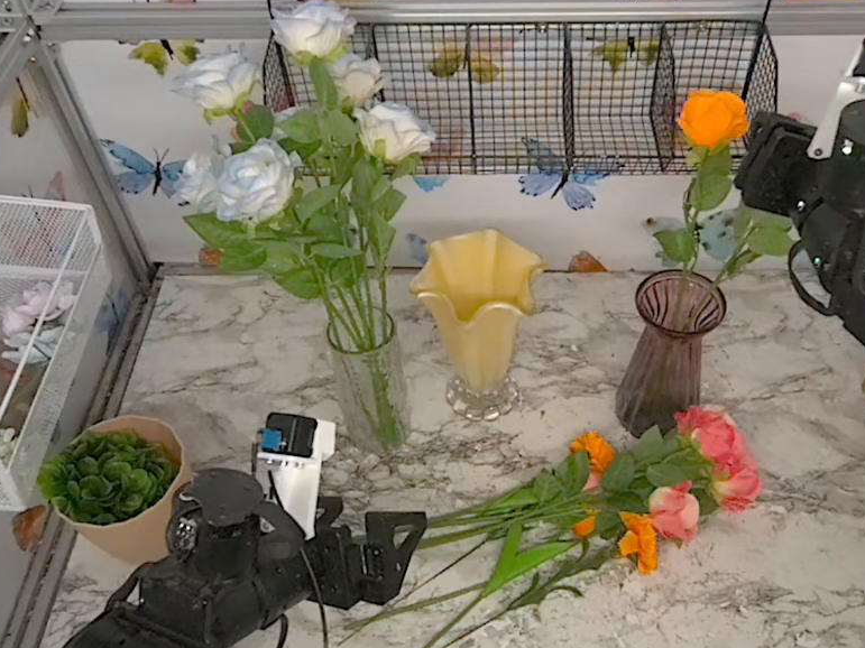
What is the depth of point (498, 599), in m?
0.922
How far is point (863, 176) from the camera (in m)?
0.523
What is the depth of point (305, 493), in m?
0.637
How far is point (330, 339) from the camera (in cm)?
91.2
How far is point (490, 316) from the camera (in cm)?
88.1
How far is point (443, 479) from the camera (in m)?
1.016
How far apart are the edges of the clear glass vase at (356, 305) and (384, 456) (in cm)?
20.5
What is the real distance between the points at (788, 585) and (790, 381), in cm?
28.5
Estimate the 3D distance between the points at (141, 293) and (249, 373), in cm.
28.1
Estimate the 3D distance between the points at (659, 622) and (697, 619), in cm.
4.4
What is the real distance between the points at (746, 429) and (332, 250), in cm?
56.4
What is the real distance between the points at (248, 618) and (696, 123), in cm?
63.2
